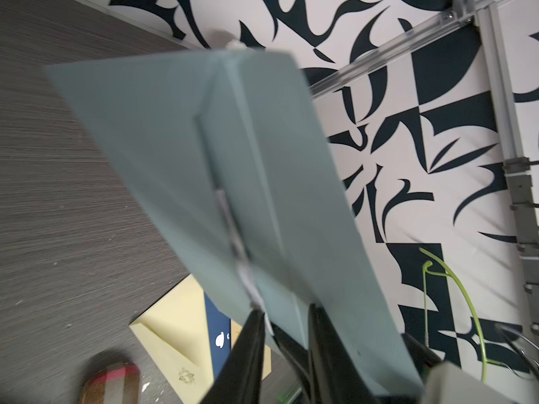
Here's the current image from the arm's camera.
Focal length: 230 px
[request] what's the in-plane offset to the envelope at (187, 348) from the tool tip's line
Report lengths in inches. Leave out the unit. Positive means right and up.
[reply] -6.1, -11.0
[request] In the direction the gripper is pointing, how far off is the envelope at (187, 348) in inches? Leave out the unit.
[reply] 6.1
